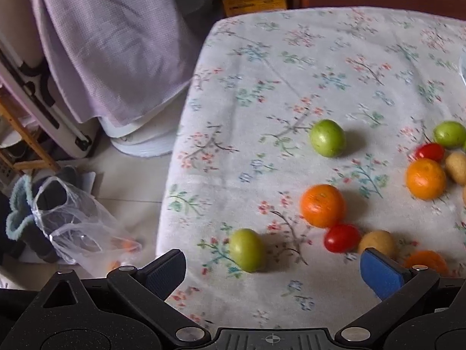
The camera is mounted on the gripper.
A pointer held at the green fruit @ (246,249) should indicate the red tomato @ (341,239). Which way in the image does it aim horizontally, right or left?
right
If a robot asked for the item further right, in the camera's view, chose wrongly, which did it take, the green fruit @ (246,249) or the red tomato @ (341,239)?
the green fruit
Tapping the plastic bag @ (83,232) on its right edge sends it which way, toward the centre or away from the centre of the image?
away from the centre
